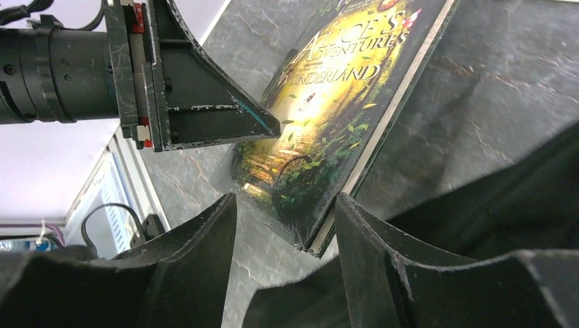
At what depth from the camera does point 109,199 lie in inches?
20.10

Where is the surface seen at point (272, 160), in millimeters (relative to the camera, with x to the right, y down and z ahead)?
(-10, -3, 202)

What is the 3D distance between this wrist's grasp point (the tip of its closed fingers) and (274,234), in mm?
158

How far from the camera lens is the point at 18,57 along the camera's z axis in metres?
0.163

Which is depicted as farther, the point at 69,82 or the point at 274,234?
the point at 274,234

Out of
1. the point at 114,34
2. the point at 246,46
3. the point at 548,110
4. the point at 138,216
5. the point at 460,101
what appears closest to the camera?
the point at 114,34

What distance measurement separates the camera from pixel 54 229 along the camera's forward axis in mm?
590

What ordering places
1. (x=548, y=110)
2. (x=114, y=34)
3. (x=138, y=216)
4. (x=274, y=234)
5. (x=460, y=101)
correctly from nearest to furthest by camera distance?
1. (x=114, y=34)
2. (x=548, y=110)
3. (x=460, y=101)
4. (x=274, y=234)
5. (x=138, y=216)

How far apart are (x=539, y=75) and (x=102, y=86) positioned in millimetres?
280

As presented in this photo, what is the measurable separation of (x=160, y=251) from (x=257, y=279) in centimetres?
24.5

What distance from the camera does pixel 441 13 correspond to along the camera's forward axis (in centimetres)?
16.6

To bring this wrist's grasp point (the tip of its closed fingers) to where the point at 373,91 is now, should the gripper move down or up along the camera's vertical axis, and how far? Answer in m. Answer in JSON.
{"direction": "up", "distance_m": 0.058}

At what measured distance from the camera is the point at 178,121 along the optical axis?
0.593ft

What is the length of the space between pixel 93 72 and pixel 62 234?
0.579 meters

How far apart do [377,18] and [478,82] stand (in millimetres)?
88

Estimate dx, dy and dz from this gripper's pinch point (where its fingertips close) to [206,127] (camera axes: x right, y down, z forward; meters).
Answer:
(-0.051, -0.041, 0.040)

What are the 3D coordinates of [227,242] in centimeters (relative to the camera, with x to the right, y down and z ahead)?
(-2.5, 3.2, 12.3)

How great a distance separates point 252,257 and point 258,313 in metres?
0.073

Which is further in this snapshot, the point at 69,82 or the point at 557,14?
the point at 557,14

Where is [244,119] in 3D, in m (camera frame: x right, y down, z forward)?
(-0.029, -0.031, 0.200)

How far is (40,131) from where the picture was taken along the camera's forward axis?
1.542 ft

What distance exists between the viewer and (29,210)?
0.559m

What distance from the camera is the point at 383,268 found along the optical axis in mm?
72

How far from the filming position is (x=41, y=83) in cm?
16.6

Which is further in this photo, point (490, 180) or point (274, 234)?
point (274, 234)

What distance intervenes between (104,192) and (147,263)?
1.821 feet

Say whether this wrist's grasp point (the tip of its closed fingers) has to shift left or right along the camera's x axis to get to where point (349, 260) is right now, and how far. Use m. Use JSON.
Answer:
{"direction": "right", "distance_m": 0.025}
